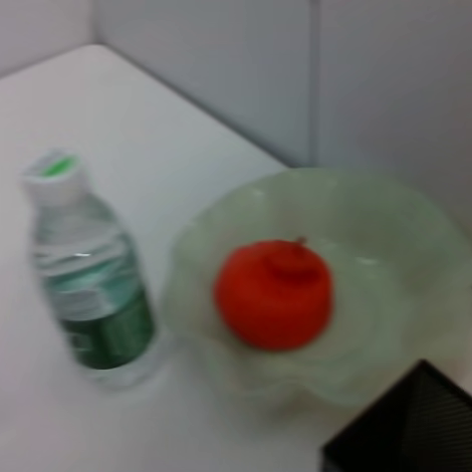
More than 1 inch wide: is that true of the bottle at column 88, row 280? Yes
